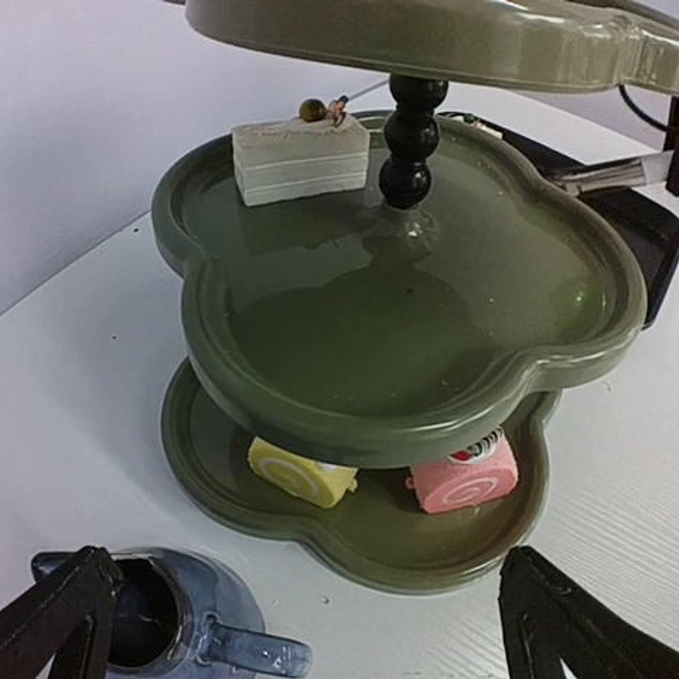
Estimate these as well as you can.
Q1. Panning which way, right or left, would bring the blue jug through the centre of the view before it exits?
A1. left

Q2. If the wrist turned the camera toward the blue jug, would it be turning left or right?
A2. left

